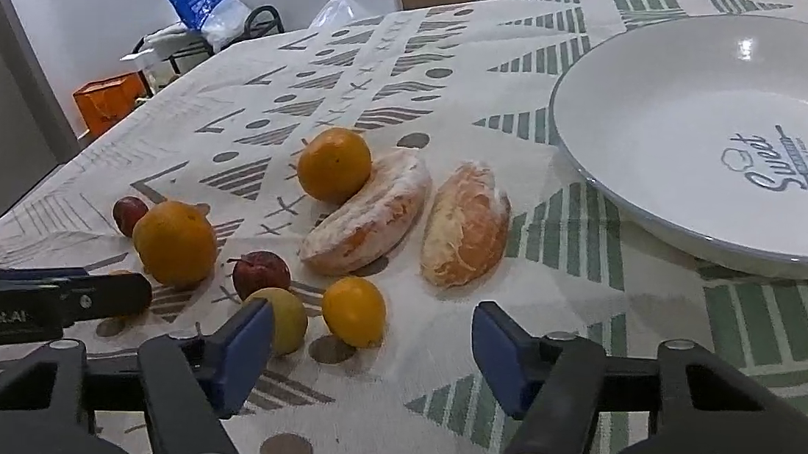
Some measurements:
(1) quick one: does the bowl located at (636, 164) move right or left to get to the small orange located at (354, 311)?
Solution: left
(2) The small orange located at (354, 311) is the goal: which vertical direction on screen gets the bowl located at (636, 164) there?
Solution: down
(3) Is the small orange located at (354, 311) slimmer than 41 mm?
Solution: yep
